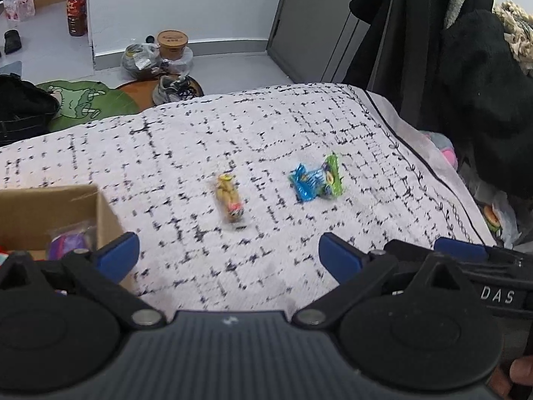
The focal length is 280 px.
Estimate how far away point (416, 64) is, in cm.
35.4
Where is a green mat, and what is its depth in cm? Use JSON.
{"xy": [89, 101], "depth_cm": 102.7}
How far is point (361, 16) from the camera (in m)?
0.587
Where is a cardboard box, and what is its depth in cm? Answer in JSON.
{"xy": [24, 210], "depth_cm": 18.7}
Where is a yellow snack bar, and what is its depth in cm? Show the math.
Location: (230, 203)
Endpoints: (219, 175), (237, 220)
Size in pixels = √((237 − 219)² + (220 − 175)²) = 48 px
Actual size ≈ 5.3 cm
Distance from the camera = focal length × actual size / size in pixels = 280 × 5.3 / 48 = 30.9 cm
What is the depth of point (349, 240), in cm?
29.9
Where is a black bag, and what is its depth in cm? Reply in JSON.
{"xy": [5, 112], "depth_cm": 70.1}
